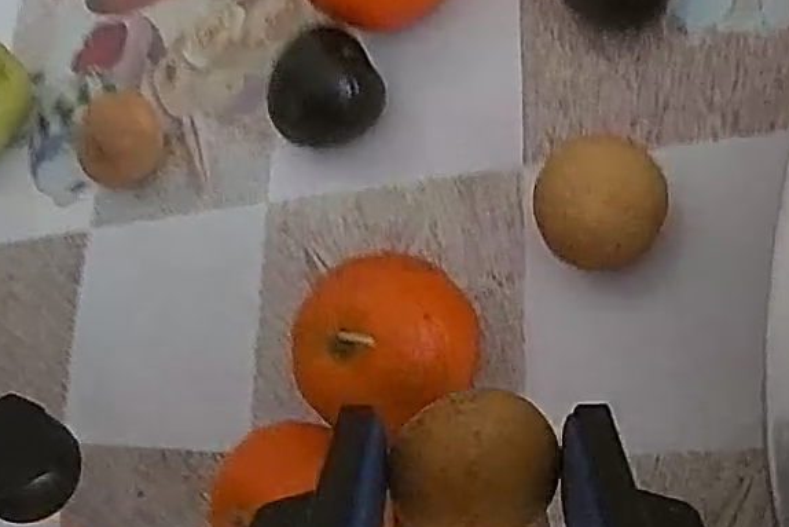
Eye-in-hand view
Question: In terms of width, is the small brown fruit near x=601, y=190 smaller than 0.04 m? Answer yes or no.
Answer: Yes.

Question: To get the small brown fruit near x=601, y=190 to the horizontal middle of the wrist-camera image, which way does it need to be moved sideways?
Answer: left

